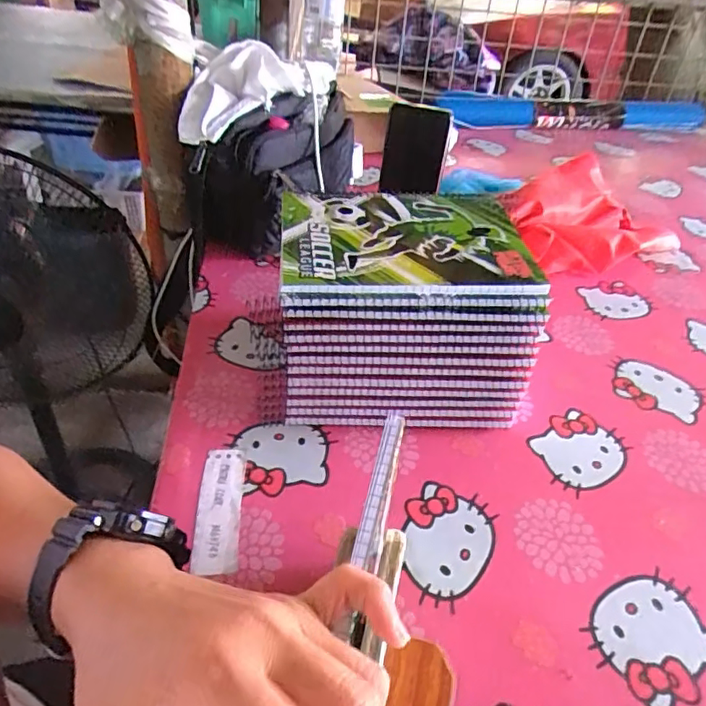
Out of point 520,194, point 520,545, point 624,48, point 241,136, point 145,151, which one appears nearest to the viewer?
point 520,545

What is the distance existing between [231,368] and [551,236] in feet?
1.319

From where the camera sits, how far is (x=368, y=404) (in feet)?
1.522

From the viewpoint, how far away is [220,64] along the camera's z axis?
23.86 inches

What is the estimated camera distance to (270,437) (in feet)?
1.542

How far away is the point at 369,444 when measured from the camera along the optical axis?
0.472 m

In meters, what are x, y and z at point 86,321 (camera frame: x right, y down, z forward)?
(-0.883, -0.104, 1.829)

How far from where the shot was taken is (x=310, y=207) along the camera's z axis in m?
0.481

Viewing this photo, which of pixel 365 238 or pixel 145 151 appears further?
pixel 145 151

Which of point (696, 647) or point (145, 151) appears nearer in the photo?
point (696, 647)

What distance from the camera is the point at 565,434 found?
0.497 m

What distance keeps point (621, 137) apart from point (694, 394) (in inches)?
31.97

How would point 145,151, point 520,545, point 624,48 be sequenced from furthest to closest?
1. point 624,48
2. point 145,151
3. point 520,545

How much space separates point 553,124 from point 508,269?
86.5 centimetres

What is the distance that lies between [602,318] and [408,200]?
292mm

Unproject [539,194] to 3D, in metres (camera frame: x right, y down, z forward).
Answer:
(0.241, -0.205, 0.714)

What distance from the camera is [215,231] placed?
66.3 centimetres

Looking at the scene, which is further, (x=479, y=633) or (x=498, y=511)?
(x=498, y=511)

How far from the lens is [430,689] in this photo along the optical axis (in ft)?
1.073

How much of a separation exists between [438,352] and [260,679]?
0.304 m

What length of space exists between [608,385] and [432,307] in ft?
0.831

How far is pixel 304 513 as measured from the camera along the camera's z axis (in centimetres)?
42.1

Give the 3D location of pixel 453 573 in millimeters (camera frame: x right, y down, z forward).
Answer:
(71, 155, 389)
